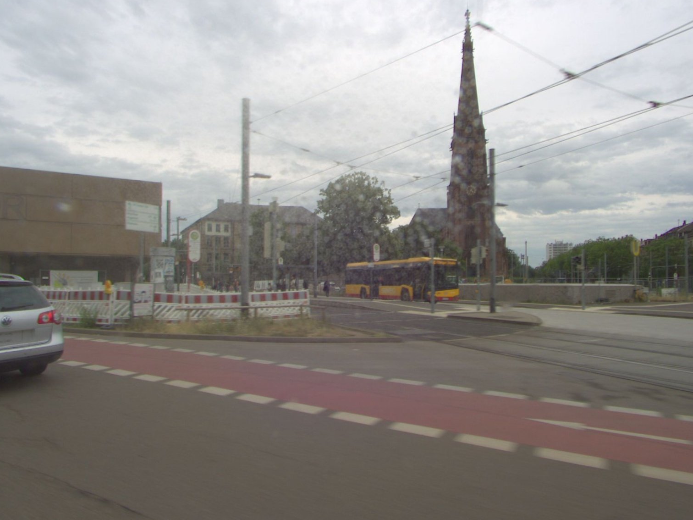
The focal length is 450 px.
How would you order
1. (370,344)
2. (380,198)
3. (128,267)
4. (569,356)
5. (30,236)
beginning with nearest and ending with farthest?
(569,356)
(370,344)
(30,236)
(128,267)
(380,198)

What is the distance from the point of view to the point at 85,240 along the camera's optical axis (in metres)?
27.3

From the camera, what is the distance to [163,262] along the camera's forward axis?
67.5ft

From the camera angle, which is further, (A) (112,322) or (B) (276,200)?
(B) (276,200)

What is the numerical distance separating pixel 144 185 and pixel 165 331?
20235 millimetres

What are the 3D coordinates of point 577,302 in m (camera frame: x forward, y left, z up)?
(30.61, -15.67, -2.78)

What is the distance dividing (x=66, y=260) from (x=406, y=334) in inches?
1039

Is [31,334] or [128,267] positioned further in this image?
[128,267]

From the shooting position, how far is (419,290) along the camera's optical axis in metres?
30.0

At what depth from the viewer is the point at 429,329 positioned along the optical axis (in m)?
14.5

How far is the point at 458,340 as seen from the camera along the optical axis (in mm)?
11902

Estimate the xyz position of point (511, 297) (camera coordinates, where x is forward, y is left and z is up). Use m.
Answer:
(35.20, -12.88, -2.85)

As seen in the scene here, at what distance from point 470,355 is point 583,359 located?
216cm

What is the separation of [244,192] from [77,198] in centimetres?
1802

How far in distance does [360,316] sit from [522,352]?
1105cm

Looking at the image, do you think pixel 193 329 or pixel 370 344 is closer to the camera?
pixel 370 344

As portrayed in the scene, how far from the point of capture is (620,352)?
32.2 feet

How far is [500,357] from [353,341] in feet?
11.0

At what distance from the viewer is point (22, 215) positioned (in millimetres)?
25852

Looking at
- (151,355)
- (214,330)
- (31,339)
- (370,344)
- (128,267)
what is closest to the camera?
(31,339)

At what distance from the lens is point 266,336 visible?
34.3 feet

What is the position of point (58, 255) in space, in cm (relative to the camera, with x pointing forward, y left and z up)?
(2844, 1829, 28)

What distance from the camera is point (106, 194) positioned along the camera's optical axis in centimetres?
2795
